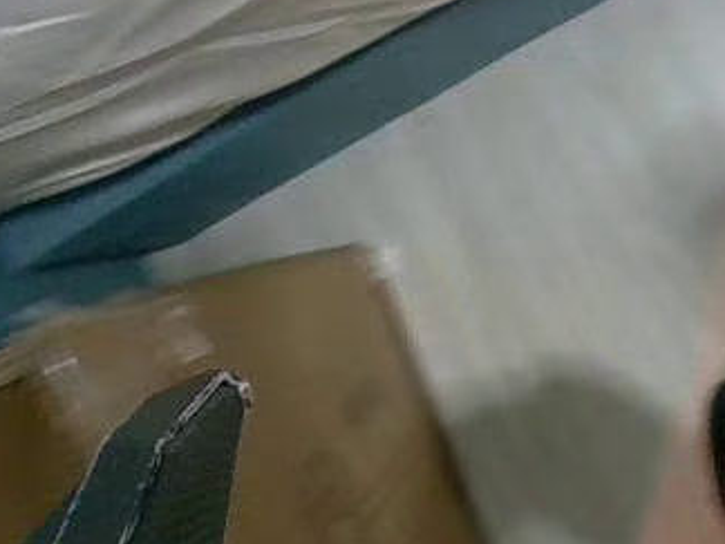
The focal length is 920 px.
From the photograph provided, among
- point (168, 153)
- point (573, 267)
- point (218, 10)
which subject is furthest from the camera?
point (573, 267)

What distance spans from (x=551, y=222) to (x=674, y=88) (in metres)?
0.12

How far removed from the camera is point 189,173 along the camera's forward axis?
519 mm

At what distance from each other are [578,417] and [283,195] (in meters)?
0.27

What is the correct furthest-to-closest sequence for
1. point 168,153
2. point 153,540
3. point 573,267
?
point 573,267 → point 168,153 → point 153,540

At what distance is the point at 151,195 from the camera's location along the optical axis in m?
0.53

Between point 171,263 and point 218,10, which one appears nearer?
point 218,10

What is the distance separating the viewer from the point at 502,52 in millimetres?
613

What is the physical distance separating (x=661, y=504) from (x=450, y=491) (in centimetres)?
15.3

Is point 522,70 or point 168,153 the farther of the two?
point 522,70

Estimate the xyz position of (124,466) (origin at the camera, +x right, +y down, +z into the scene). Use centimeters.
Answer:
(-2.2, 1.8, 8.5)

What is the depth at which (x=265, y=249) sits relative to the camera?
0.69 m

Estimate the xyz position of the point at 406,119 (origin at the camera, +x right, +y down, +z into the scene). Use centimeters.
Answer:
(3.2, -11.0, 66.5)

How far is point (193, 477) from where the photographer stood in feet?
0.30

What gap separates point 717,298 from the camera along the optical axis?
61.1cm

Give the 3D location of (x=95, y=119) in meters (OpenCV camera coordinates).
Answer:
(-0.104, -0.059, 0.371)

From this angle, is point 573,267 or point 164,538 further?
point 573,267

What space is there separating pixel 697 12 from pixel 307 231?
0.31 metres

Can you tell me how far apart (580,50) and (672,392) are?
247 millimetres

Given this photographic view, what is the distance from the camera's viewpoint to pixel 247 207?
0.69 m

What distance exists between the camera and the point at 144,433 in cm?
9.1

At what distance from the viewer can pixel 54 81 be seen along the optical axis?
0.33 metres

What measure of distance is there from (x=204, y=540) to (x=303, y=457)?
330 mm
